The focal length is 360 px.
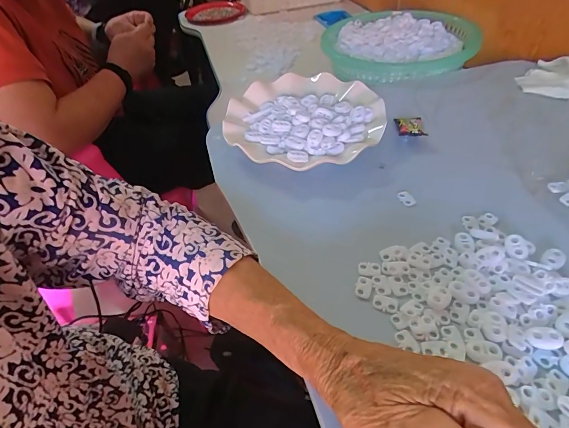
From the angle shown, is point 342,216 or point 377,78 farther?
point 377,78

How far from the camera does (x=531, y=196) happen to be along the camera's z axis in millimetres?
341

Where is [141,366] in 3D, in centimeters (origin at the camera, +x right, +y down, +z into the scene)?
(-15.1, 16.1, 37.8)

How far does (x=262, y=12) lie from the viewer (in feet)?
3.61

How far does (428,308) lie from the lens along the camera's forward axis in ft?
0.89

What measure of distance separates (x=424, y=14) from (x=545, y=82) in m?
0.27

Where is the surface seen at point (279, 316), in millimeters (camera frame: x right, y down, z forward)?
(-3, 65, 227)

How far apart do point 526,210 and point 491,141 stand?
0.365 ft

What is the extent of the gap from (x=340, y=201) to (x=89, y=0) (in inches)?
72.23

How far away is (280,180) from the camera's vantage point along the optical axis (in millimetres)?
372

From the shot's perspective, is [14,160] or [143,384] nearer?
[14,160]

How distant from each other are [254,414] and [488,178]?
15.22 inches

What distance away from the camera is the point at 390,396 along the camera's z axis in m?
0.16

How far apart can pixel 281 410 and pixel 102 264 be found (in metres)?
0.30

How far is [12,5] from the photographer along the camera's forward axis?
62.3 cm

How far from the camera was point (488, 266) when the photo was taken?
28.9 cm

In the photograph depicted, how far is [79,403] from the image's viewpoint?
28.2 cm

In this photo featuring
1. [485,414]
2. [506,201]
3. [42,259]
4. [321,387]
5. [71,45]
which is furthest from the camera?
[71,45]

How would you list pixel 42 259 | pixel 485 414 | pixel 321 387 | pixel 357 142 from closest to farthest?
pixel 485 414 < pixel 321 387 < pixel 42 259 < pixel 357 142

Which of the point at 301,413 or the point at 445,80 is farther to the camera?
the point at 445,80

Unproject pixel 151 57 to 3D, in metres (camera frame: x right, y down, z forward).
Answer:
(-0.280, -0.329, 0.761)

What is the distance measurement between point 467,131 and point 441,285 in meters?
0.23

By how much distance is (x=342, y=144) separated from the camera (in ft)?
1.27
